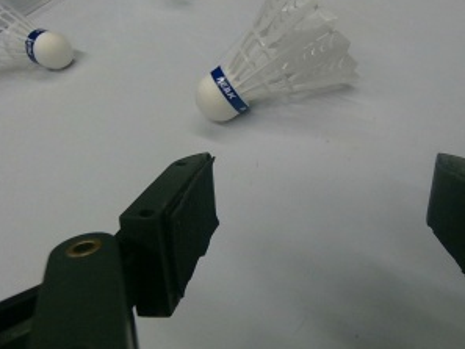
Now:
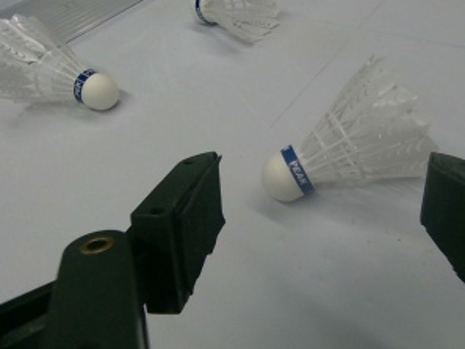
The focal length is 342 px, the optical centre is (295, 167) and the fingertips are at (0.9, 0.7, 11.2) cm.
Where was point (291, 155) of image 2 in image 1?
[219, 73]
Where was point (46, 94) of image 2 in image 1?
[1, 58]
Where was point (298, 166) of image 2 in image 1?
[224, 81]
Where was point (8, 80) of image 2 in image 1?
out of view
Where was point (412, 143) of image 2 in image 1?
[324, 40]
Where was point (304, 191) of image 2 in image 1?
[237, 108]
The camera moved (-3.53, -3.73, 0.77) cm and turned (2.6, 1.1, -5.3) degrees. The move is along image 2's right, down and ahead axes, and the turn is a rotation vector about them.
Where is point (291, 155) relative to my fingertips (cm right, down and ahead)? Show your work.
Match in image 1: (219, 73)
Lens distortion: small
Without the rotation = (219, 73) rotated by (-2.6, -1.1, 5.3) degrees = (221, 82)
Disparity in y = 82 − 155 = -73 px
Pixels from centre = 82 − 167 = -85 px
Depth = (focal length × move down − pixels from centre × move ahead) ÷ disparity = (342 × (-3.73) − (-85) × 0.77) ÷ (-73) = (-1275.66 − (-65.45)) ÷ (-73) = -1210.21 ÷ (-73) = 16.6 cm
Right of the camera = (x − centre x) × depth ÷ focal length = (291 − 295) × 16.6 ÷ 342 = -0.2 cm
Down from the camera = (y − centre y) × depth ÷ focal length = (155 − 167) × 16.6 ÷ 342 = -0.6 cm
From the fingertips = (right, down, depth) − fingertips = (-0.2, -0.6, 16.6) − (0.9, 0.7, 11.2) = (-1.1, -1.3, 5.4) cm
Between the fingers? no
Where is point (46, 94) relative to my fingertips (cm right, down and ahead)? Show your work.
Match in image 1: (1, 58)
Lens distortion: small
Without the rotation = (1, 58) rotated by (-2.6, -1.1, 5.3) degrees = (5, 46)
Disparity in y = 46 − 94 = -48 px
Pixels from centre = 46 − 167 = -121 px
Depth = (focal length × move down − pixels from centre × move ahead) ÷ disparity = (342 × (-3.73) − (-121) × 0.77) ÷ (-48) = (-1275.66 − (-93.17)) ÷ (-48) = -1182.49 ÷ (-48) = 24.6 cm
Right of the camera ≈ -18.2 cm
Down from the camera ≈ -5.3 cm
From the fingertips = (right, down, depth) − fingertips = (-18.2, -5.3, 24.6) − (0.9, 0.7, 11.2) = (-19.1, -6.0, 13.4) cm
Between the fingers? no
